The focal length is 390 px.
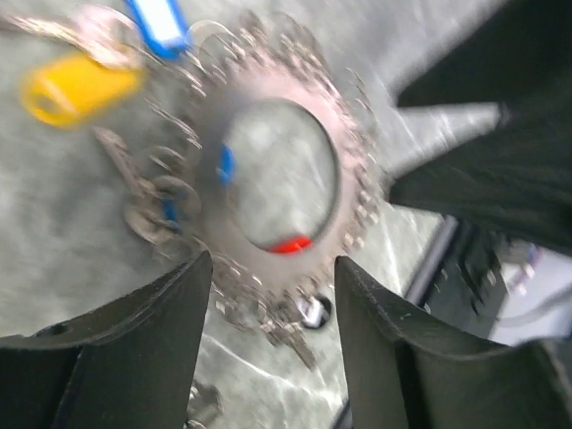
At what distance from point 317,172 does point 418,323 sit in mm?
166

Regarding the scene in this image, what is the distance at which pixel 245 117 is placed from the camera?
20.6 centimetres

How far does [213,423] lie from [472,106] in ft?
0.691

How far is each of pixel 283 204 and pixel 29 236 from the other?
12.5 centimetres

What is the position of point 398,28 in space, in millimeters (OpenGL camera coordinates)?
(85, 140, -288)

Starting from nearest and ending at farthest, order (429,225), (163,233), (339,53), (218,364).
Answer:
1. (163,233)
2. (218,364)
3. (339,53)
4. (429,225)

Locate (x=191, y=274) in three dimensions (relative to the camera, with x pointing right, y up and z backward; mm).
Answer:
(-29, -19, -120)

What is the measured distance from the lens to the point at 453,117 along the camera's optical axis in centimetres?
34.3

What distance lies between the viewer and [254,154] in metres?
0.211

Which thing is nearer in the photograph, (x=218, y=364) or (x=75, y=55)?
(x=75, y=55)

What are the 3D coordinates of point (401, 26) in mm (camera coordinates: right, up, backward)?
(88, 142, -290)

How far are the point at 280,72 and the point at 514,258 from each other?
362mm

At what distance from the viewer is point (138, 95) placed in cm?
17.0

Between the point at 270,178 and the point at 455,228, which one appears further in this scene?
the point at 455,228

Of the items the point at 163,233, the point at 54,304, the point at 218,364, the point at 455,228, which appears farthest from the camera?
the point at 455,228

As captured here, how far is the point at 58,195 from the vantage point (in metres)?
0.152

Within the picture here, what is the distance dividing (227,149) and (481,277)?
0.979 ft

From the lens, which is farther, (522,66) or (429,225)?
(429,225)

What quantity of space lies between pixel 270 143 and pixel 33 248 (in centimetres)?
12.5

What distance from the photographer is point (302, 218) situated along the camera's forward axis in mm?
234

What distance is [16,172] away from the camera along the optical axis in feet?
0.470

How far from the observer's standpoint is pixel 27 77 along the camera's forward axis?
0.473 ft

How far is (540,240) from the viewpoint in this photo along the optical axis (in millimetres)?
138
